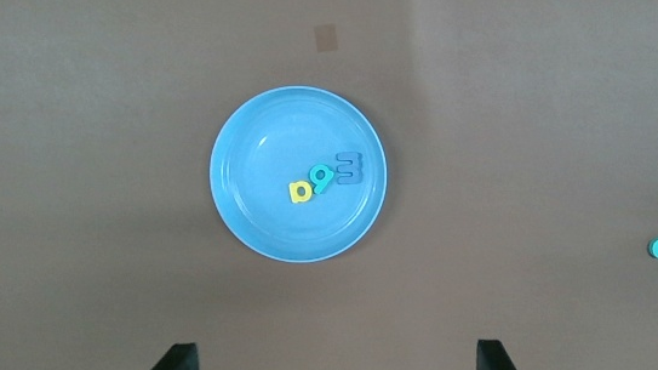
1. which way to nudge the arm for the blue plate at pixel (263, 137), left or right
left
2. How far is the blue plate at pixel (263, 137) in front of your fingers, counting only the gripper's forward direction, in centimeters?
38.2 centimeters
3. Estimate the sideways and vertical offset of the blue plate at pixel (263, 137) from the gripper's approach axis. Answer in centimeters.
left: 11.2 centimeters / up: 6.9 centimeters
